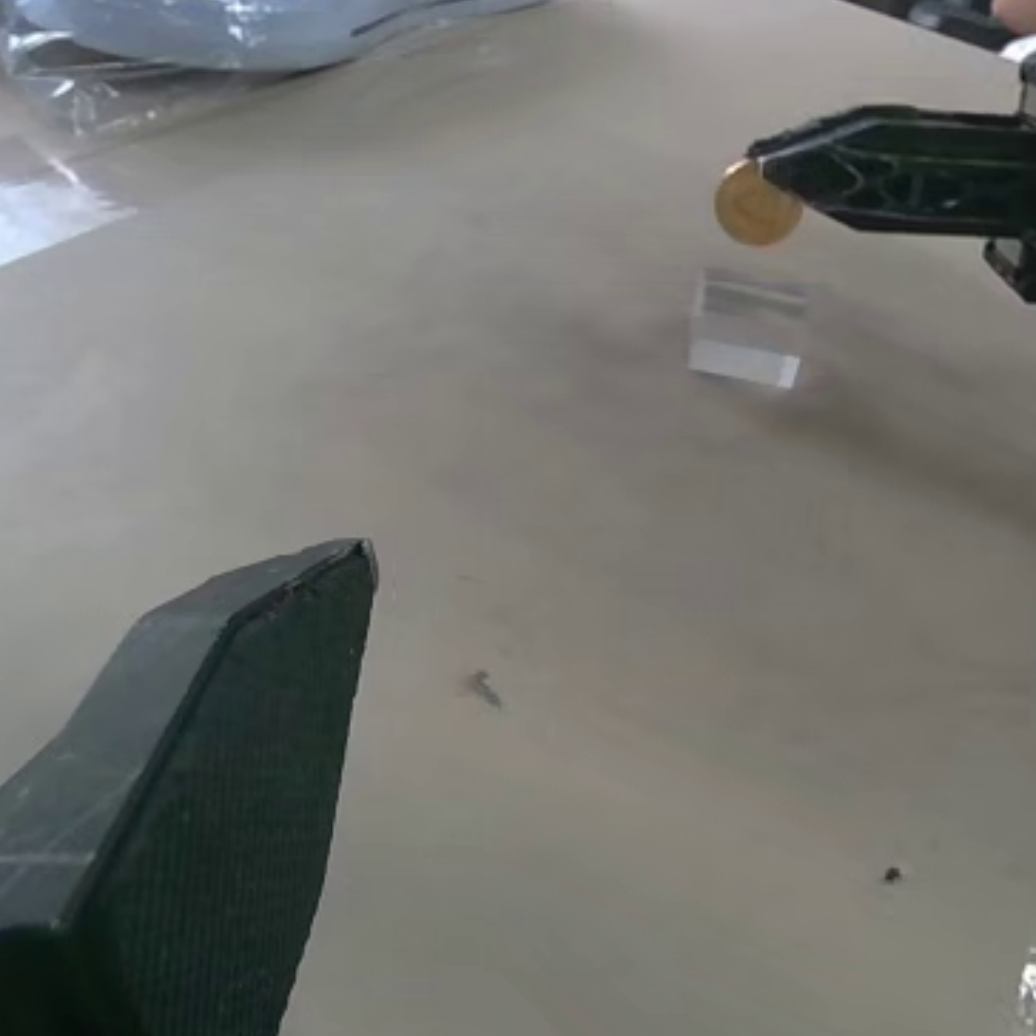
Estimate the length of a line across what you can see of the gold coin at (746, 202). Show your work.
True span ≈ 2.2 cm
Opposite edges: (724, 183), (785, 235)
Span in pixels = √((785 − 724)² + (235 − 183)²) = 80 px
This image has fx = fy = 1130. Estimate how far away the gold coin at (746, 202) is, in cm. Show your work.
Depth = focal length × true span ÷ span in pixels = 1130 × 2.2 ÷ 80 = 31.1 cm
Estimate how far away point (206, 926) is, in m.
0.066
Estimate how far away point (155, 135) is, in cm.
35.7
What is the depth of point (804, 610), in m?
0.235
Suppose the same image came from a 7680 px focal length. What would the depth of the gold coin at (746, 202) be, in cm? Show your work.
Depth = focal length × true span ÷ span in pixels = 7680 × 2.2 ÷ 80 = 211.2 cm
